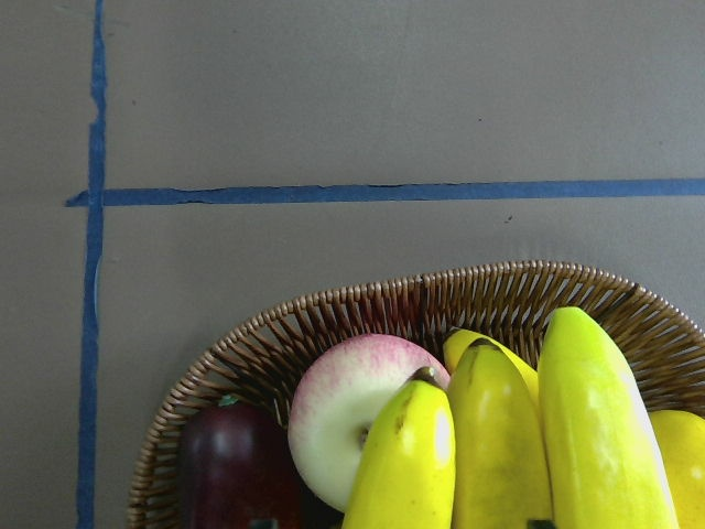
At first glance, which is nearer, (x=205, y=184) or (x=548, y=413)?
(x=548, y=413)

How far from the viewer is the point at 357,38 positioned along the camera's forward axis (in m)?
0.309

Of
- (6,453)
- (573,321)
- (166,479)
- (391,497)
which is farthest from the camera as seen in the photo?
(6,453)

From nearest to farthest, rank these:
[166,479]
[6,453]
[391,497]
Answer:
[391,497], [166,479], [6,453]

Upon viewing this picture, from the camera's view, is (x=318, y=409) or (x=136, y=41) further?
(x=136, y=41)

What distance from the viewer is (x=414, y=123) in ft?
1.000

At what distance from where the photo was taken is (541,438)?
0.191 meters

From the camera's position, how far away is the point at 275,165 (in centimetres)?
30.2

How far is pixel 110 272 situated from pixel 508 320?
0.227 m

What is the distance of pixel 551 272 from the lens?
25.3cm

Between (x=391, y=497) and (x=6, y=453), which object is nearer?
(x=391, y=497)

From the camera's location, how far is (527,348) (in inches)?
11.27

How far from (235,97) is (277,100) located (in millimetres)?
25

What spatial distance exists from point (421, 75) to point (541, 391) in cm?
20.0

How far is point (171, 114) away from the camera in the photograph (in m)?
0.304

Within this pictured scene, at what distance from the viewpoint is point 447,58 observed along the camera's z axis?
30.9 cm

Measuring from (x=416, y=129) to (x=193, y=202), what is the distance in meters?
0.139

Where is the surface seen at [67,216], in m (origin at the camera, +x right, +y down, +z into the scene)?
(-0.168, -0.027, 0.298)

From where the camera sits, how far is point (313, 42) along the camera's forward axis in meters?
0.309

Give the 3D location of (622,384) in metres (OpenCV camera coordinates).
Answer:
(0.097, 0.044, 0.183)

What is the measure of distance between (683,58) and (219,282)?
31.1 cm

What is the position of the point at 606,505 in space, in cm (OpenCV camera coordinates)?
(8.1, 7.8, 16.4)

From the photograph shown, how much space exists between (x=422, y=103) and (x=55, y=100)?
0.220m
